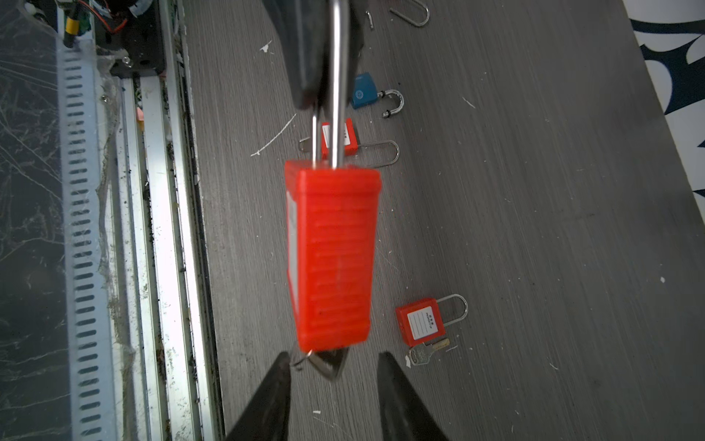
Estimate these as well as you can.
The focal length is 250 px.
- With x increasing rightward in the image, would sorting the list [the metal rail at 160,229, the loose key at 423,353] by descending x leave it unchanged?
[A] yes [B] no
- [B] no
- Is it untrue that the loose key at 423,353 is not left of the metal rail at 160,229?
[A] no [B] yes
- [A] no
